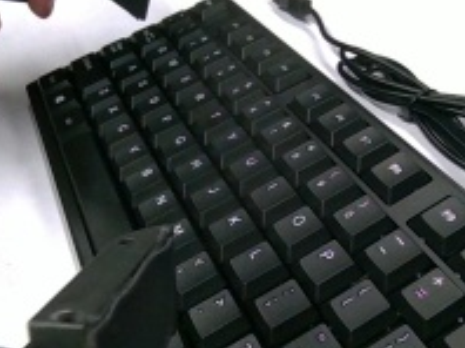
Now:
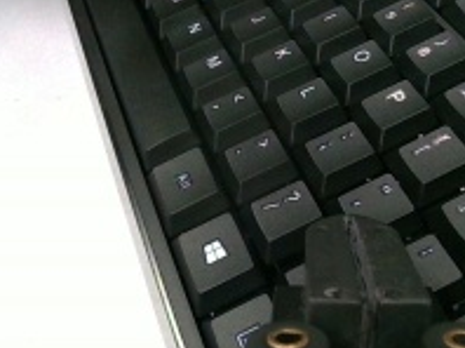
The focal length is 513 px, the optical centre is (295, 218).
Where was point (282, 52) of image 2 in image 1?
[234, 219]
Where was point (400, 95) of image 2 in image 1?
[330, 253]
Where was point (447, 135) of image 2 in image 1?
[368, 286]
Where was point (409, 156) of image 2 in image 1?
[339, 307]
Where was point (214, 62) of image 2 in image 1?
[179, 229]
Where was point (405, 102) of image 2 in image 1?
[334, 259]
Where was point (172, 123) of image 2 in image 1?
hidden
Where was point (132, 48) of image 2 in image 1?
[109, 219]
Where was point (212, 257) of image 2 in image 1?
out of view
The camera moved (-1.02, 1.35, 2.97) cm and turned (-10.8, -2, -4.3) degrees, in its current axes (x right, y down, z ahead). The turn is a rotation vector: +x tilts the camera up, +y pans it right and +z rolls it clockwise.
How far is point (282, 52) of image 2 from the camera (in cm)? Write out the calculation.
In image 1: (234, 219)
Lens distortion: small
Without the rotation = (234, 219) rotated by (10.8, 2, 4.3) degrees = (255, 117)
Disparity in y = 117 - 52 = 65 px
Pixels from centre = 117 - 218 = -101 px
Depth = (focal length * move down - pixels from centre * move ahead) / disparity = (513 * 1.35 - (-101) * 2.97) / 65 = (692.55 - (-299.97)) / 65 = 992.52 / 65 = 15.3 cm
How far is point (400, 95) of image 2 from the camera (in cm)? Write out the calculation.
In image 1: (330, 253)
Lens distortion: small
Without the rotation = (330, 253) rotated by (10.8, 2, 4.3) degrees = (349, 159)
Disparity in y = 159 - 95 = 64 px
Pixels from centre = 159 - 218 = -59 px
Depth = (focal length * move down - pixels from centre * move ahead) / disparity = (513 * 1.35 - (-59) * 2.97) / 64 = (692.55 - (-175.23)) / 64 = 867.78 / 64 = 13.6 cm
